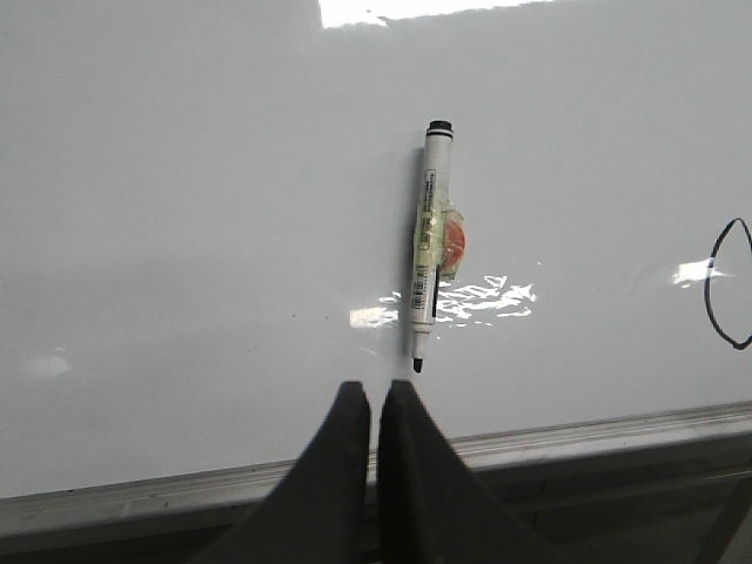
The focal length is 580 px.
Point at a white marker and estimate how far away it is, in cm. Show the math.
Pixel: (437, 155)
Edges: (414, 369), (442, 121)
Apparent span = sqrt((442 - 414)**2 + (369 - 121)**2) = 250 px
Physical span ~ 13.6 cm
Depth = focal length * physical span / apparent span = 580 * 13.6 / 250 = 31.6 cm
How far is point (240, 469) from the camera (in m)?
0.317
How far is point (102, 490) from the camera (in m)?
0.307
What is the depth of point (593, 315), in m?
0.345
